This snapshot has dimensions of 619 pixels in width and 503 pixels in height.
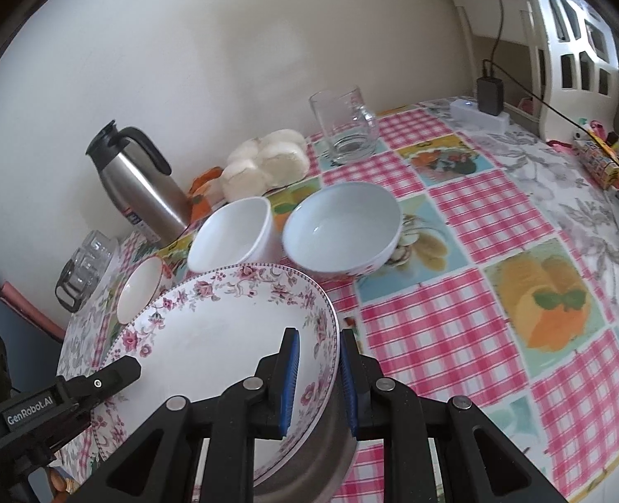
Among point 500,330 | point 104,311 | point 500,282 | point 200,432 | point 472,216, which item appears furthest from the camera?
point 104,311

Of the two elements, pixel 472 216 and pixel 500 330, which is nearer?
pixel 500 330

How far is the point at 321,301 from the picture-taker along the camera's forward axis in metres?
0.148

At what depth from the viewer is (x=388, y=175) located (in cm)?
33.1

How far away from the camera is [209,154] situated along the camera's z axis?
21.74 inches

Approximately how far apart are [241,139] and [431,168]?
0.430 metres

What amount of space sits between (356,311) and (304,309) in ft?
0.276

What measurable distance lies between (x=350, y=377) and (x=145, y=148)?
0.441m

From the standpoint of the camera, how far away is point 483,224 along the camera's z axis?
230 mm

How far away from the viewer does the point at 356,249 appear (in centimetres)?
23.9

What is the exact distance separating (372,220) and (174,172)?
1.798 ft

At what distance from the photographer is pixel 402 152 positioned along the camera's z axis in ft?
1.178

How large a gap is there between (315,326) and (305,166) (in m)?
0.299

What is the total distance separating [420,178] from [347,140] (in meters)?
0.130

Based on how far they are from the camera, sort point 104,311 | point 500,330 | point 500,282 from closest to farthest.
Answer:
point 500,330
point 500,282
point 104,311

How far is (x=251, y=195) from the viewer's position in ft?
1.323

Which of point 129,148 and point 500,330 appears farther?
point 129,148

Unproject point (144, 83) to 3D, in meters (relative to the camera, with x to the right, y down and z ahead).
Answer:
(-0.370, -0.386, 0.387)

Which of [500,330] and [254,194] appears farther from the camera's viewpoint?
[254,194]

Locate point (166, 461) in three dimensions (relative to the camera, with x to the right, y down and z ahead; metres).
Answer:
(-0.036, 0.051, 0.038)

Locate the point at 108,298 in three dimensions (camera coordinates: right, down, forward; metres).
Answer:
(-0.476, 0.100, 0.452)

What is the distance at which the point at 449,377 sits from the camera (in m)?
0.159

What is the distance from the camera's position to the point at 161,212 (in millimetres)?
425
